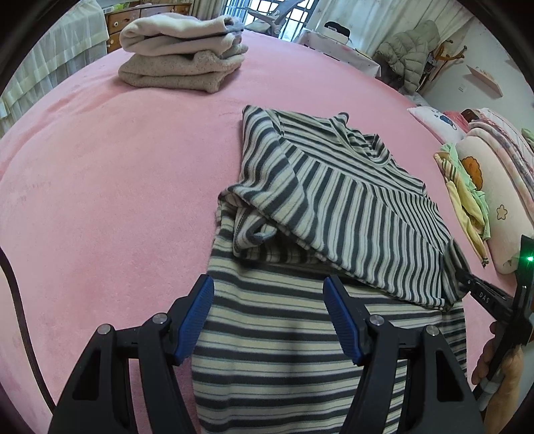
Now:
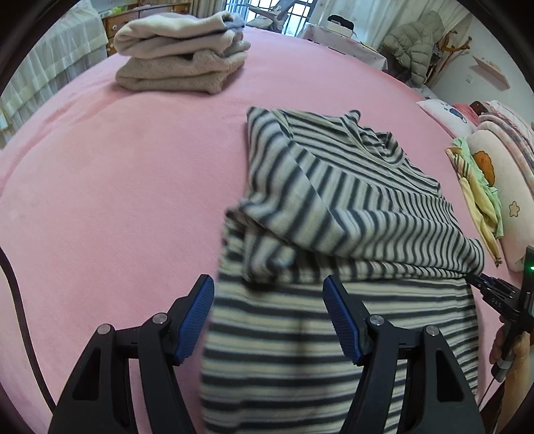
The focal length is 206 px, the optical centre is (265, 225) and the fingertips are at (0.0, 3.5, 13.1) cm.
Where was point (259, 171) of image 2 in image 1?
[251, 161]
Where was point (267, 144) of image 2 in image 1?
[259, 138]
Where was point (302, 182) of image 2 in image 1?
[288, 171]
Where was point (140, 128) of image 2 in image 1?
[141, 121]
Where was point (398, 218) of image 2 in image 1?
[382, 212]
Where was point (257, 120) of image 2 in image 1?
[251, 117]
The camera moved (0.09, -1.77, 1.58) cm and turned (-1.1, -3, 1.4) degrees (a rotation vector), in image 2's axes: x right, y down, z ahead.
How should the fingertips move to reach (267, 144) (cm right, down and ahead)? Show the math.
In image 1: (259, 138)
Lens distortion: too large to triangulate
Depth ≈ 18.1 cm
Right of the camera ≈ 0.2 cm
Down from the camera ≈ -7.5 cm
Offset = (right, down, depth) − fingertips = (0.2, -7.5, 18.1) − (0.0, 3.5, 13.1) = (0.2, -11.0, 5.0) cm
Between the fingers? no
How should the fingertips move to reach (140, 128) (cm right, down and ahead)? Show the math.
In image 1: (141, 121)
Lens distortion: too large to triangulate
Depth ≈ 20.5 cm
Right of the camera ≈ -16.0 cm
Down from the camera ≈ -12.5 cm
Offset = (right, down, depth) − fingertips = (-16.0, -12.5, 20.5) − (0.0, 3.5, 13.1) = (-16.0, -16.0, 7.4) cm
Between the fingers? no
